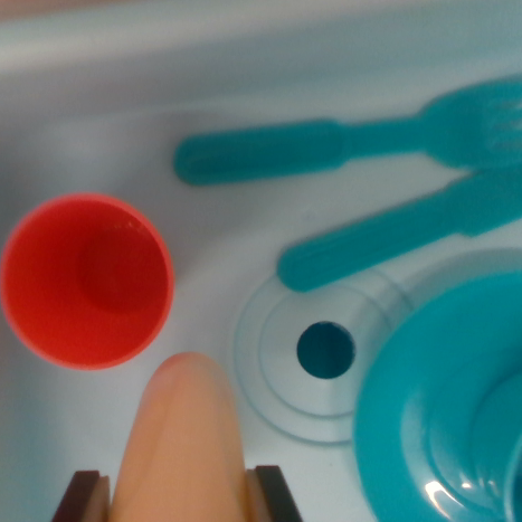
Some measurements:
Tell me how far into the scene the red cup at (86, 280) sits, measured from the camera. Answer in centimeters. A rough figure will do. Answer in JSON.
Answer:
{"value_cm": 21}
